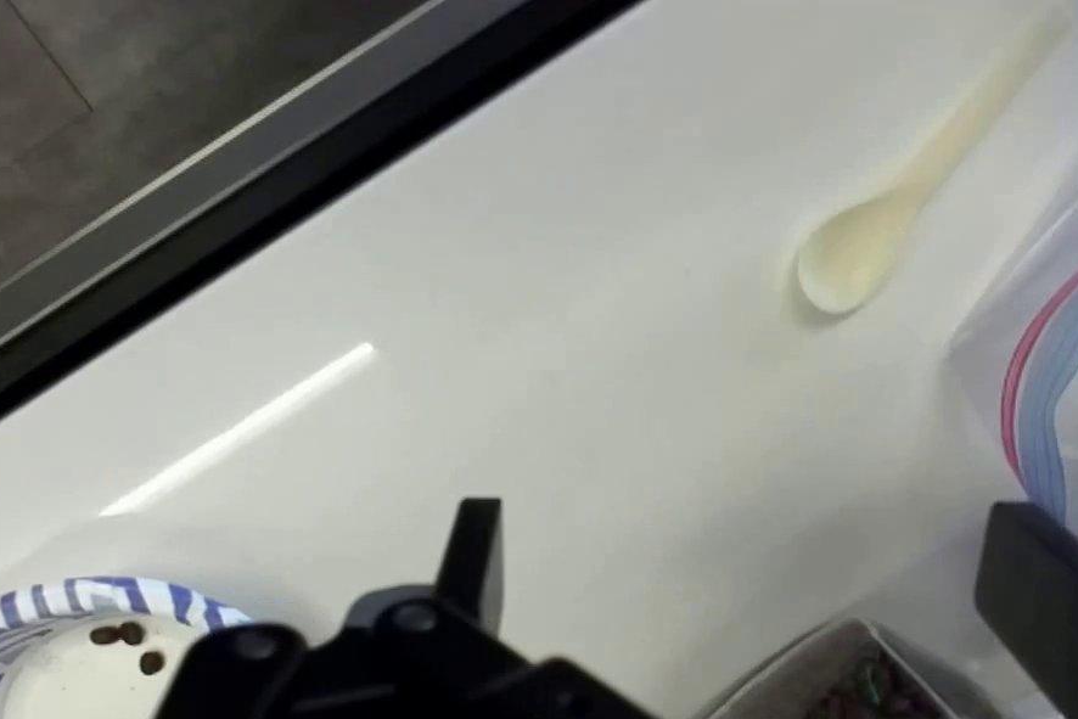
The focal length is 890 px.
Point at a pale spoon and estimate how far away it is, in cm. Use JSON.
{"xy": [910, 194], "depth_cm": 34.1}
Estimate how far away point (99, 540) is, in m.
0.34
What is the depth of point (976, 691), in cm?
34.2
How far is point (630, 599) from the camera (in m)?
0.38
